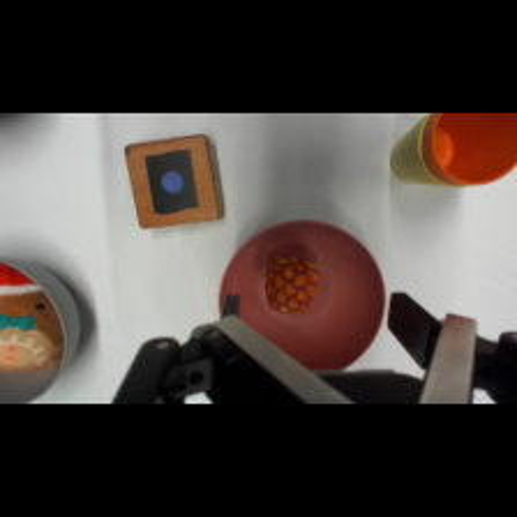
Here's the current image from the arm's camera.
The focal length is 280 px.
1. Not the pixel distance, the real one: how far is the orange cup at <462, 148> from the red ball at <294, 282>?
approximately 22.6 cm
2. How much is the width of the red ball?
approximately 6.1 cm
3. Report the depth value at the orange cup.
approximately 28.9 cm
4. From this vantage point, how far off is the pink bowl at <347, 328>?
approximately 33.1 cm
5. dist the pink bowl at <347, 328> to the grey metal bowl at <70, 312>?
approximately 32.0 cm
